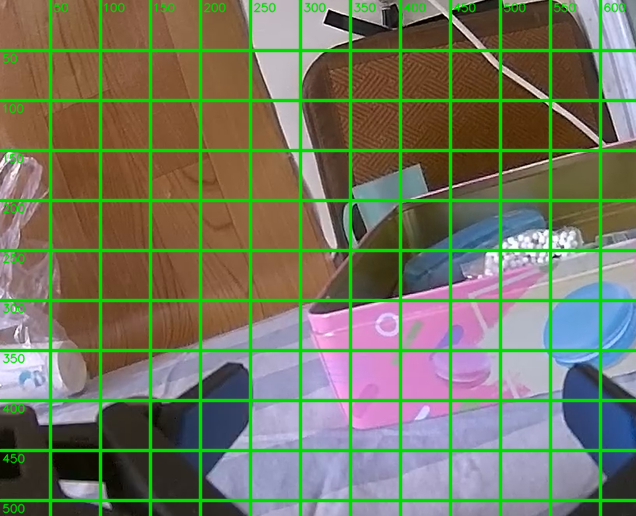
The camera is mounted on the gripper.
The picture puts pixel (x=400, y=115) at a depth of 0.66 m.
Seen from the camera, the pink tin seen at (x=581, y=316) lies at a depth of 0.27 m.
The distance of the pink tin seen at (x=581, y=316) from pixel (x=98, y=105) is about 0.60 m.
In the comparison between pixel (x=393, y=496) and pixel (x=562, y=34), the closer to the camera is pixel (x=393, y=496).
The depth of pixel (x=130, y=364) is 0.65 m.
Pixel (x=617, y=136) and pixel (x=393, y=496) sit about 0.64 m from each other.
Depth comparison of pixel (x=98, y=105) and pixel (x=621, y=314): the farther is pixel (x=98, y=105).
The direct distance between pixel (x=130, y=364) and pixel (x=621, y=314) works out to 0.55 m.
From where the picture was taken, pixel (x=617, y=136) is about 0.70 m away.
